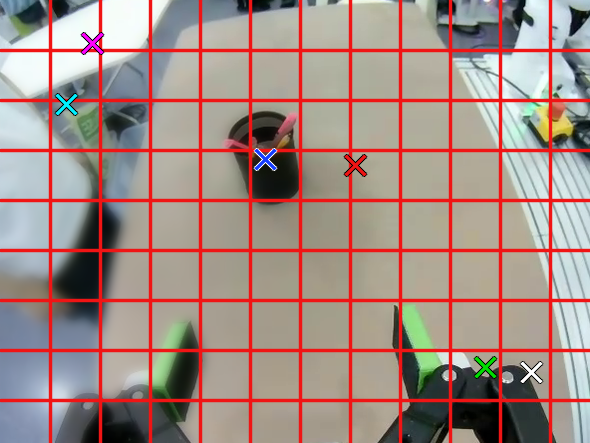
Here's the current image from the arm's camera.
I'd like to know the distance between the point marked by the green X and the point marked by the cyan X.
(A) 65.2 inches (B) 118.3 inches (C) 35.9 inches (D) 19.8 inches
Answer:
(B) 118.3 inches
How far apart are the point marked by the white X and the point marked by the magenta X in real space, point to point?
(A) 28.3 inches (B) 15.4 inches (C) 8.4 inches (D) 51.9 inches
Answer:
(D) 51.9 inches
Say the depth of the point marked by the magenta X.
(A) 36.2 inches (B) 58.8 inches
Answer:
(A) 36.2 inches
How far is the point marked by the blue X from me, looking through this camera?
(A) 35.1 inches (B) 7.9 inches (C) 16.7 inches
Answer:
(C) 16.7 inches
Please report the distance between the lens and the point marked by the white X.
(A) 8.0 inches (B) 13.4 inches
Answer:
(B) 13.4 inches
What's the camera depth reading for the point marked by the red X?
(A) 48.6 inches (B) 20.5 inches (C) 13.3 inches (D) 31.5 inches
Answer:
(B) 20.5 inches
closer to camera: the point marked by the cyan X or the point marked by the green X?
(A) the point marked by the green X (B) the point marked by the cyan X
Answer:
(A) the point marked by the green X
